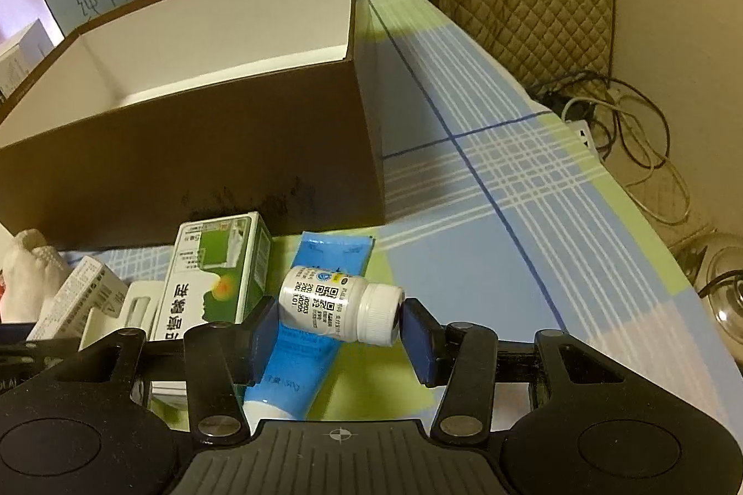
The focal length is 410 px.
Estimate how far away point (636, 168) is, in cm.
61.0
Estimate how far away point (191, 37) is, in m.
0.401
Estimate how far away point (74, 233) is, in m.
0.280
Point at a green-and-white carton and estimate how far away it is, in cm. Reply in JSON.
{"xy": [216, 276], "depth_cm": 21.7}
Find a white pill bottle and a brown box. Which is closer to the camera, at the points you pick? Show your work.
White pill bottle: at (348, 308), depth ≈ 13.2 cm
Brown box: at (225, 94), depth ≈ 18.3 cm
Comparison: 13.2 < 18.3
Answer: white pill bottle
